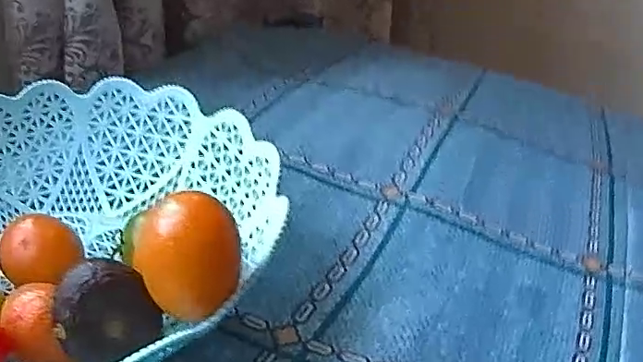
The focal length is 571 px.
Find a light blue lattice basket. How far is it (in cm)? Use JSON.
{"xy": [62, 145], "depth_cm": 31.8}
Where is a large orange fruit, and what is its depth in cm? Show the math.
Location: (188, 252)
Edges: (153, 203), (225, 303)
Apparent span = sqrt((225 - 153)^2 + (303 - 203)^2) = 123 px
Physical span ≈ 4.1 cm
Depth = focal length * physical span / apparent span = 571 * 4.1 / 123 = 19.0 cm
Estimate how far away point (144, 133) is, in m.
0.315
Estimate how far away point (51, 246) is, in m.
0.241
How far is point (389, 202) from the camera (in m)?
0.319
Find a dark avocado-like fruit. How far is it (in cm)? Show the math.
Location: (103, 312)
Edges: (55, 336), (144, 288)
Apparent span = sqrt((144 - 55)^2 + (336 - 288)^2) = 101 px
Physical span ≈ 3.5 cm
Depth = focal length * physical span / apparent span = 571 * 3.5 / 101 = 19.8 cm
